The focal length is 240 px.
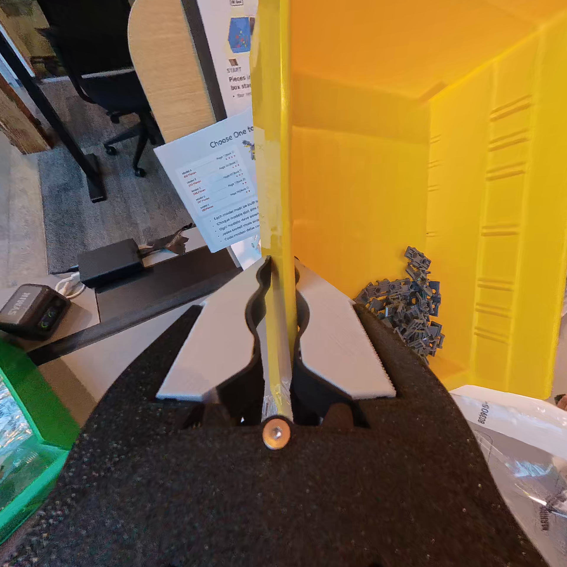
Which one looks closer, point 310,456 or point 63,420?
point 310,456

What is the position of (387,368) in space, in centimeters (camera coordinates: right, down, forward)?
(3.1, 2.6, 7.1)

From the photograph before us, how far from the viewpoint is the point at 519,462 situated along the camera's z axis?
0.225 m

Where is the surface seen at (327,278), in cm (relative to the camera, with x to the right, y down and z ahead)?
(3.9, -0.4, 20.6)

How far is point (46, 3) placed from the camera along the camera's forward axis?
1203 millimetres

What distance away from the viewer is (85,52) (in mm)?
1380

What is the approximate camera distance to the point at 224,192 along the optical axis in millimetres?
283

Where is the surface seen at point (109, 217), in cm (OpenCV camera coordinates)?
(-107.8, -40.9, 147.5)

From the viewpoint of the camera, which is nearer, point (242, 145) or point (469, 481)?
point (469, 481)

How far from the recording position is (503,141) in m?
0.190

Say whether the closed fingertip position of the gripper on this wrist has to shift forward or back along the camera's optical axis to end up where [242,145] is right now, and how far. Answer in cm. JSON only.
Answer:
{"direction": "forward", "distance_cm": 11.2}

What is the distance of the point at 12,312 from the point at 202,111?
0.402m

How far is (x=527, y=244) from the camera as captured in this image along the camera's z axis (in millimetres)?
184

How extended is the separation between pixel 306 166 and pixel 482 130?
15.3 centimetres

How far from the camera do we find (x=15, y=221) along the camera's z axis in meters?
1.419

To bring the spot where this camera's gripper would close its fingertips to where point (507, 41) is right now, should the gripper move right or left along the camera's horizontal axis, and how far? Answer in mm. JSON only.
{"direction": "right", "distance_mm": 163}

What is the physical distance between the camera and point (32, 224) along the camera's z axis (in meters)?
1.413

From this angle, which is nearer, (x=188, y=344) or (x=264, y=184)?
(x=188, y=344)

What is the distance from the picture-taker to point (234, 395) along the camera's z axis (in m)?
0.067

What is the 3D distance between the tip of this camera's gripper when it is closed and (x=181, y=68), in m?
0.228

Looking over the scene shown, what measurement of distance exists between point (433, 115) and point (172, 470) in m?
0.307

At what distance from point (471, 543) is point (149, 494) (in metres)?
0.055

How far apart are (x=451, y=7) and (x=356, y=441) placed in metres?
0.256

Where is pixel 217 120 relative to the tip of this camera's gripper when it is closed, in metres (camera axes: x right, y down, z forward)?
(-0.071, -0.162, 0.105)

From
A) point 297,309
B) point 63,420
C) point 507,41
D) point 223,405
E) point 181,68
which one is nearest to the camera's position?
point 223,405

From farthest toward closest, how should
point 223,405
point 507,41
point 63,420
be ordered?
1. point 63,420
2. point 507,41
3. point 223,405

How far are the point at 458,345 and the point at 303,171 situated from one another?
22.5cm
